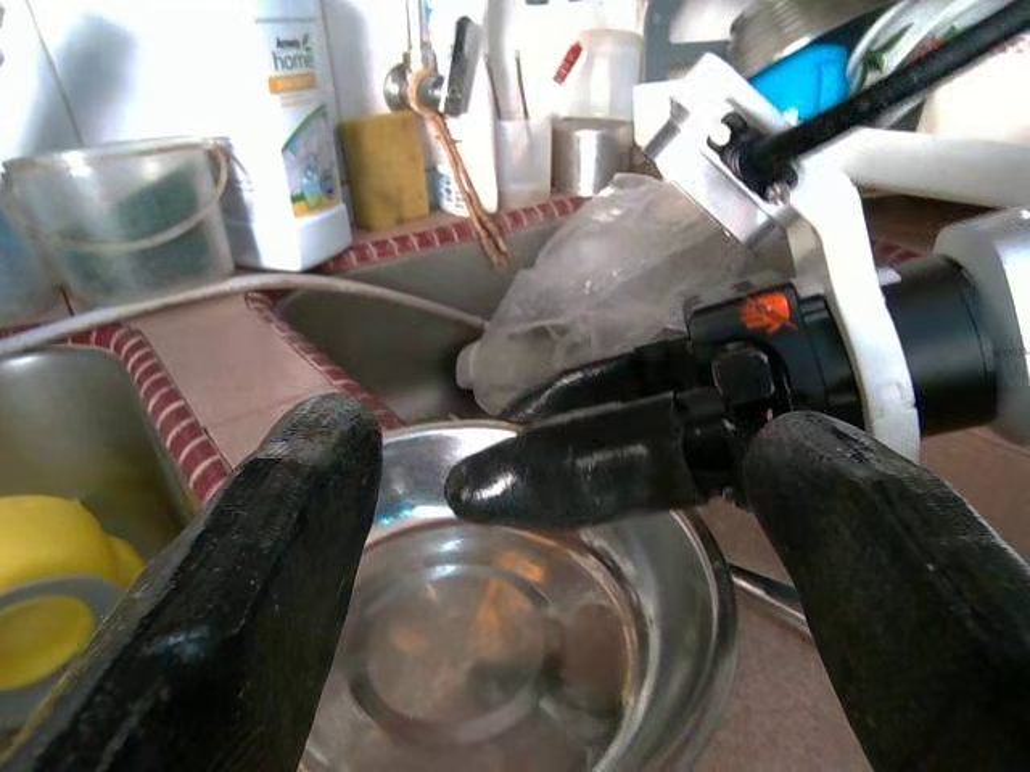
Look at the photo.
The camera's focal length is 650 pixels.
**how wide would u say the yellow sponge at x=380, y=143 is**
6.8 cm

